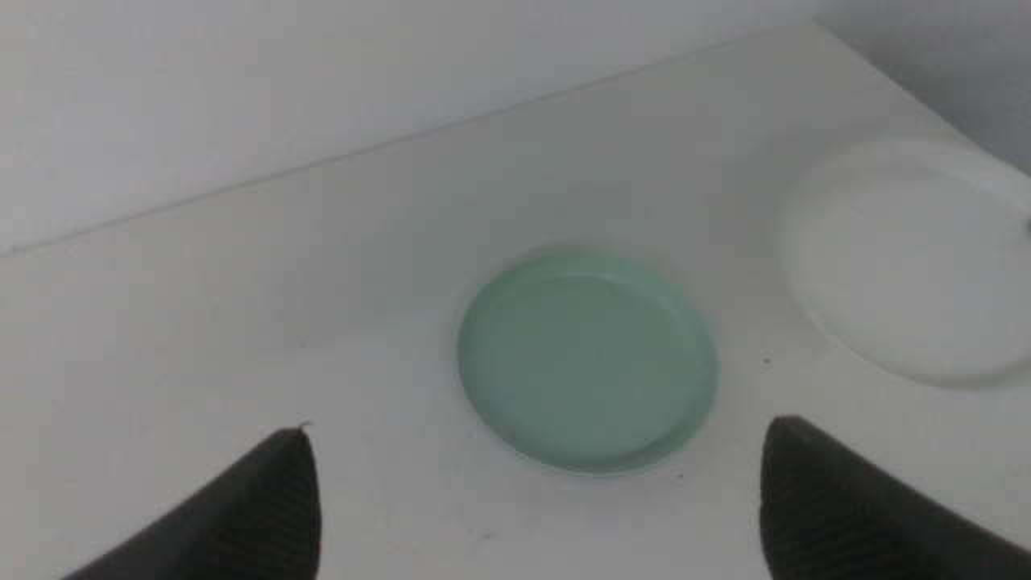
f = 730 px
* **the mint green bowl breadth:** 19 cm.
